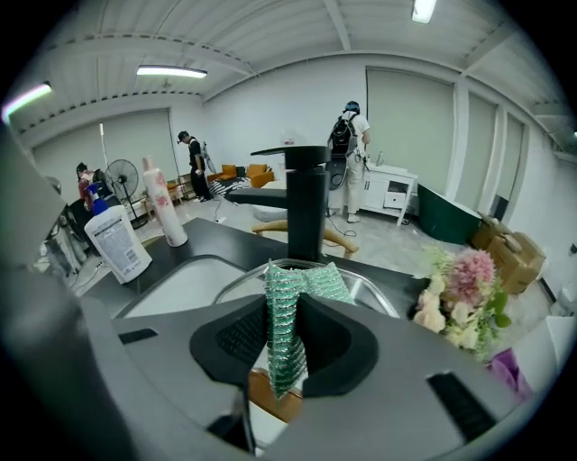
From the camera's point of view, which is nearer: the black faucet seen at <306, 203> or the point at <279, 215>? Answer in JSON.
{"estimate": "black faucet seen at <306, 203>"}
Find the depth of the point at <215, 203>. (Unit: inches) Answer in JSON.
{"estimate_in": 111.6}
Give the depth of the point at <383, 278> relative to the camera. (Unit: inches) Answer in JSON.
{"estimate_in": 7.2}
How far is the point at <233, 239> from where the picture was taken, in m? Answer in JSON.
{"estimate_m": 0.303}
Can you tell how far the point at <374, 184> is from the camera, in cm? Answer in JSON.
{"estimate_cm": 166.9}
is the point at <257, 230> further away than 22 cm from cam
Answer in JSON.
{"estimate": true}
